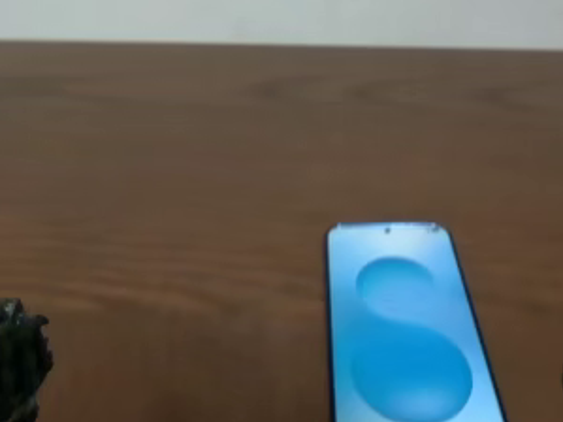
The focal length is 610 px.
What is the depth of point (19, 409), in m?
0.089
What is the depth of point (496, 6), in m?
0.602
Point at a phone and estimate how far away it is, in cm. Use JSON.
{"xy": [417, 413], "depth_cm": 26.2}
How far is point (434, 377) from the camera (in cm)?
27.7
